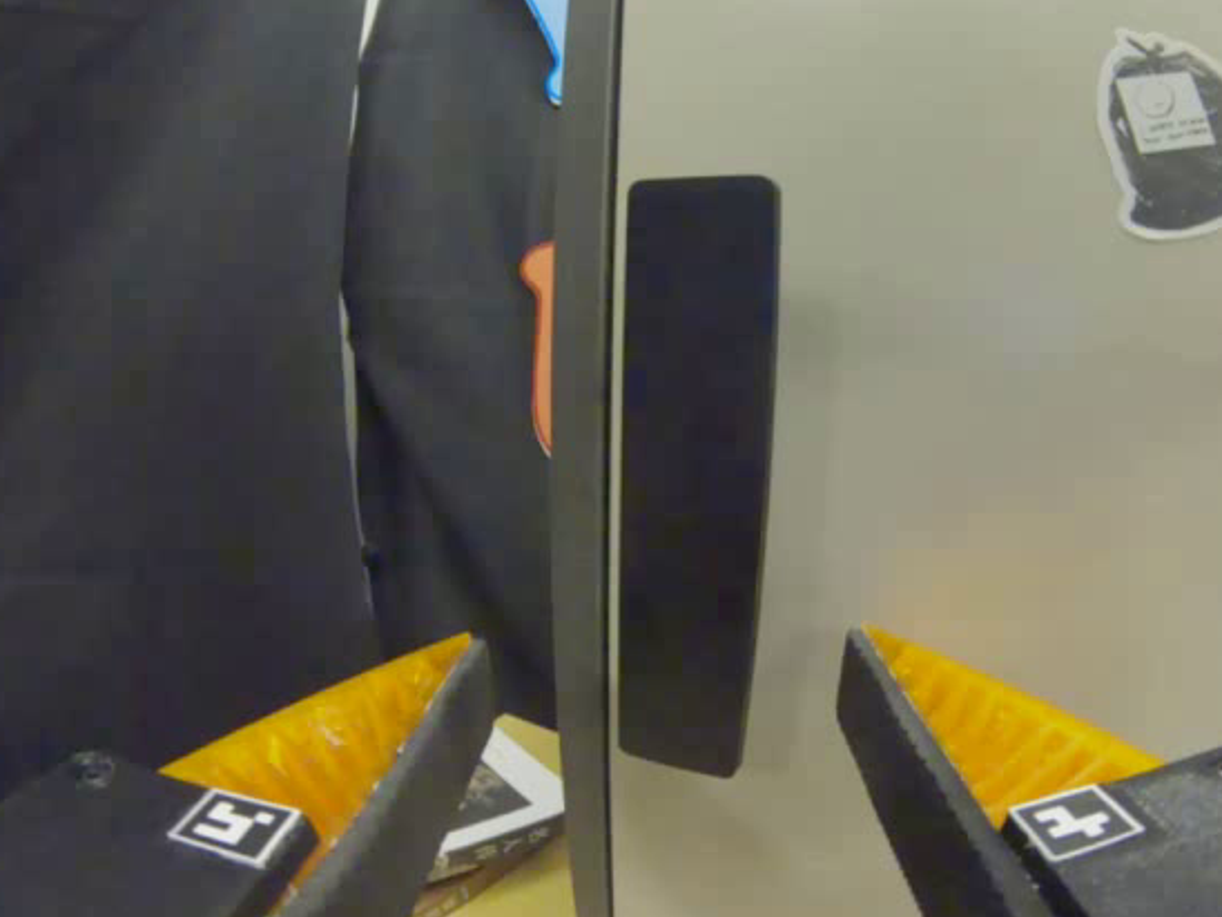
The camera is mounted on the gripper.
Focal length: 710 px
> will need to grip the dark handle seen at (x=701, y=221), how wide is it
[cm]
2.8 centimetres
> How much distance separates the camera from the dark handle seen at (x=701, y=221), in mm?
124 millimetres
